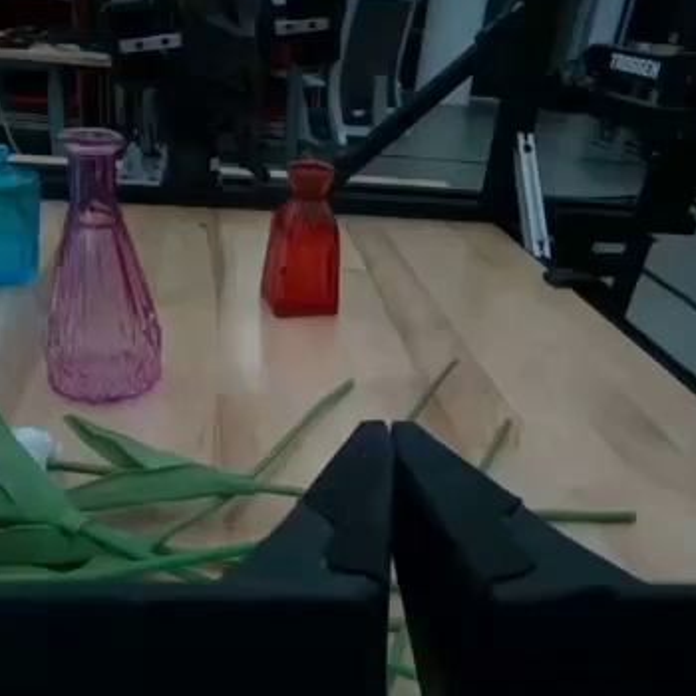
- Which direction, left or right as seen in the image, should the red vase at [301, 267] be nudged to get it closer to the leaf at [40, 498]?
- left
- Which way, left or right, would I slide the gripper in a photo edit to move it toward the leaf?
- left
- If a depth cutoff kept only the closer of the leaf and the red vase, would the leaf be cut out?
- no
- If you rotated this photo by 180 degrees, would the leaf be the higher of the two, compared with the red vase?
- yes
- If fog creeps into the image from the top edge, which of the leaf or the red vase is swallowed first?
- the red vase
